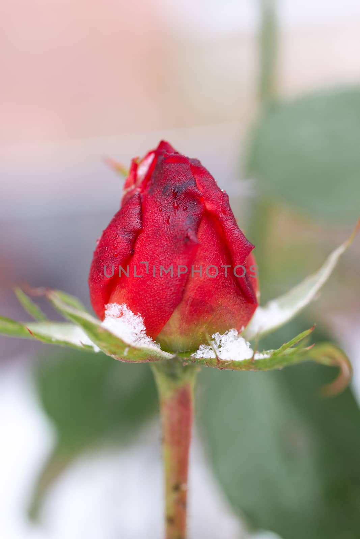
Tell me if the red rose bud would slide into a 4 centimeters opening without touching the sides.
yes
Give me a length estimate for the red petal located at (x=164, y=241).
2.7 centimeters
